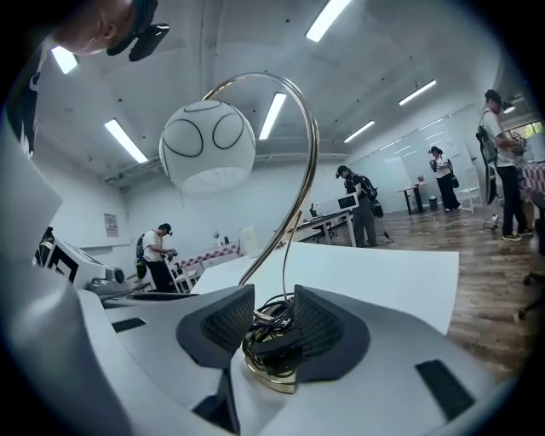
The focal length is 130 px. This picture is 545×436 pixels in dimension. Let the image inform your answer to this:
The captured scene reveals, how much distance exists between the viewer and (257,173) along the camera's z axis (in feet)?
11.877

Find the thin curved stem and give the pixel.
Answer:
[312,148]

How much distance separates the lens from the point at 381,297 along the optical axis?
6.85 inches

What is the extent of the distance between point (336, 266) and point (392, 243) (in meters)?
2.383

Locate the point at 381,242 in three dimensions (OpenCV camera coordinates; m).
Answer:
(2.064, 0.426, 2.051)

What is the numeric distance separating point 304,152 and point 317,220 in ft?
10.180

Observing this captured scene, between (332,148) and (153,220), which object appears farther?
(332,148)

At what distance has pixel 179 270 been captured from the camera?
2.352 meters

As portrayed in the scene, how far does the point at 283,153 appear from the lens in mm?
3388

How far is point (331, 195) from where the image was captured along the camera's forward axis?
14.613 feet

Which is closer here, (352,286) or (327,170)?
(352,286)

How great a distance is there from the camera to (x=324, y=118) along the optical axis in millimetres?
3291

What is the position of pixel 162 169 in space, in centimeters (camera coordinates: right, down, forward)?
(-302.7, -138.9, 271.1)

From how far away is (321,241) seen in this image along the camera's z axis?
3.435m

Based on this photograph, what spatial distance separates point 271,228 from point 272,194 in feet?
3.264

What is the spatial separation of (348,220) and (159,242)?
3.389 metres

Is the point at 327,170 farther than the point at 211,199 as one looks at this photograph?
Yes

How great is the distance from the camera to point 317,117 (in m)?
3.220
